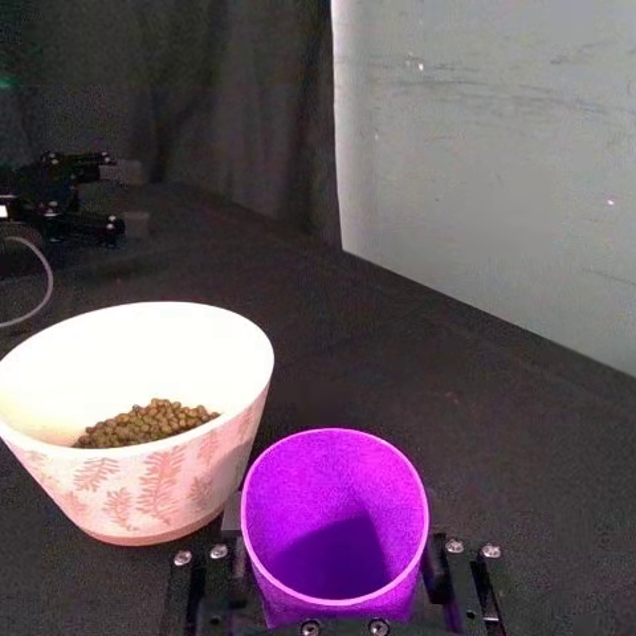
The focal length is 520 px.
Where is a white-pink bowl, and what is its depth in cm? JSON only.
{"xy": [158, 482], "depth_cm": 21.2}
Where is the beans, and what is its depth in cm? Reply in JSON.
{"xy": [145, 423], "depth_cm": 30.1}
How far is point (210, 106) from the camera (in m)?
0.89
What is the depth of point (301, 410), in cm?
34.4
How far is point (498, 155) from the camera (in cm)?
72.3
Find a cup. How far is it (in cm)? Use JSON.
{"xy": [334, 531], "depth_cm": 16.8}
